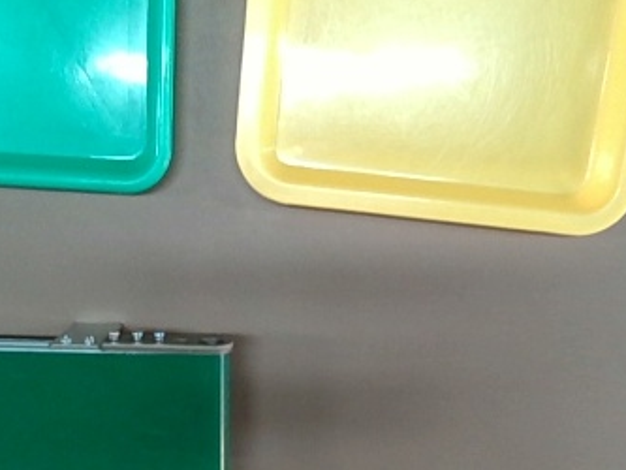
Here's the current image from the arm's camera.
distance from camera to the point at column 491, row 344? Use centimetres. 52.2 centimetres
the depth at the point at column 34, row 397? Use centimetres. 45.1 centimetres
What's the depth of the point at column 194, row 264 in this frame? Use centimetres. 51.4 centimetres
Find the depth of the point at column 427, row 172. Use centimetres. 51.2 centimetres
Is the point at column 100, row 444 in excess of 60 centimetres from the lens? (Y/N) N
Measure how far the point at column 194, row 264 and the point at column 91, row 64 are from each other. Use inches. 5.9 inches
